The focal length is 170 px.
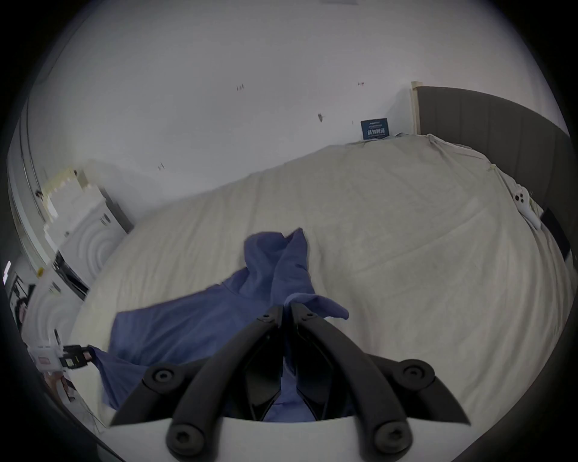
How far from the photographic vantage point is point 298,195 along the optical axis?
19.99 inches

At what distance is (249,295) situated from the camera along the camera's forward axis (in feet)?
0.892

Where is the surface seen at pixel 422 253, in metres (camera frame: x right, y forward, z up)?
(0.233, 0.241, -0.039)

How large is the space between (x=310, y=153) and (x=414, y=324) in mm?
909

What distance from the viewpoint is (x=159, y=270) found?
0.418 metres

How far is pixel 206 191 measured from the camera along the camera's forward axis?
95.7 centimetres

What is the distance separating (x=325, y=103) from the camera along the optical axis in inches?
28.16

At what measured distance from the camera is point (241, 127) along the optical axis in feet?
2.530

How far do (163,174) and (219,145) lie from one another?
17.36 inches

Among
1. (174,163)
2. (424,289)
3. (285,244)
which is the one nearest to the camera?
(424,289)

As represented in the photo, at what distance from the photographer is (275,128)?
789 mm

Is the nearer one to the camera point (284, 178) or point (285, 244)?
point (285, 244)

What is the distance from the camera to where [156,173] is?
854 mm

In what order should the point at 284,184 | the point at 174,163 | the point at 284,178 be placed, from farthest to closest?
the point at 174,163
the point at 284,178
the point at 284,184

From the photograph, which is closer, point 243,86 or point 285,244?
point 285,244

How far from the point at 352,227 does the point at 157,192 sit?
1.216 metres

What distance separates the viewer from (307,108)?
732 millimetres

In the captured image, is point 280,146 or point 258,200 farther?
point 280,146

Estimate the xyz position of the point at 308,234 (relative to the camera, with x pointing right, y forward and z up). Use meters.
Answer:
(0.041, 0.366, -0.006)

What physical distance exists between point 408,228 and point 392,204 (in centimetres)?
8.3

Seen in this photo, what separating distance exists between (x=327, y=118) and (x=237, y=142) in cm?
49.8

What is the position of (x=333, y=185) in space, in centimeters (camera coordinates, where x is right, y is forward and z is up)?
(13.3, 49.5, 14.0)

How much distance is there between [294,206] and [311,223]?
0.096 m
